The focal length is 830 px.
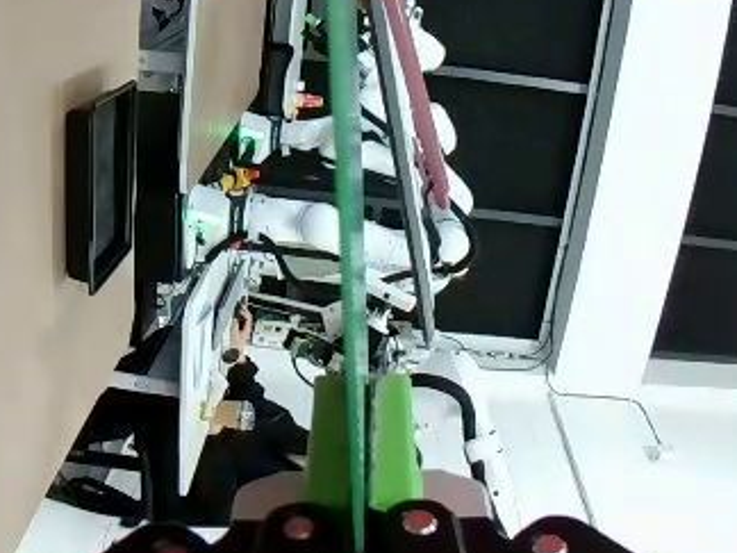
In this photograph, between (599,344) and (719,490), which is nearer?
(719,490)

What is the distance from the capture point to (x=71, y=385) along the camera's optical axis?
0.798 m

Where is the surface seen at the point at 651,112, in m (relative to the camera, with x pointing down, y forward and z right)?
(-0.921, 4.482, 1.634)

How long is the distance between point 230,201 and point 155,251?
25.1 centimetres

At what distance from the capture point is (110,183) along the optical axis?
0.800 meters

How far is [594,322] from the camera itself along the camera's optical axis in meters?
5.065

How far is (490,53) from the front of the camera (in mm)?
4677

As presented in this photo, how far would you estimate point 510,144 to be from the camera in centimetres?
492.6

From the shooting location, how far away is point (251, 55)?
2.640m

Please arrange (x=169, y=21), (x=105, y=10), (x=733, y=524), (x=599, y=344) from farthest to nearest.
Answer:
1. (x=599, y=344)
2. (x=733, y=524)
3. (x=169, y=21)
4. (x=105, y=10)

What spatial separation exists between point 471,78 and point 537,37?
1.522 feet

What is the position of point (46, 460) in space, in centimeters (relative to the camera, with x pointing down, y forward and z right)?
(18.1, 73.7, -30.6)

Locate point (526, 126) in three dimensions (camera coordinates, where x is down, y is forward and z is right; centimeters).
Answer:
(-90.1, 486.7, 96.0)

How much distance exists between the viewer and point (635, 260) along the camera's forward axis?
4886 millimetres

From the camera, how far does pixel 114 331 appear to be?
946 millimetres

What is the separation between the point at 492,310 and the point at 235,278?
3.175m

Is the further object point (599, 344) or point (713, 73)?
point (599, 344)

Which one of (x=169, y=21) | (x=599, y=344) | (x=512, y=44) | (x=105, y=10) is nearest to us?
(x=105, y=10)

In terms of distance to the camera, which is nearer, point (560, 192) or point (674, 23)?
point (674, 23)

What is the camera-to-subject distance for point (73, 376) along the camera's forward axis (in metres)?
0.803

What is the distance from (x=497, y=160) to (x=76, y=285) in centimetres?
438.1

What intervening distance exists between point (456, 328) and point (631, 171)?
5.252ft

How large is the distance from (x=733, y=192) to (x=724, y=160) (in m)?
0.234
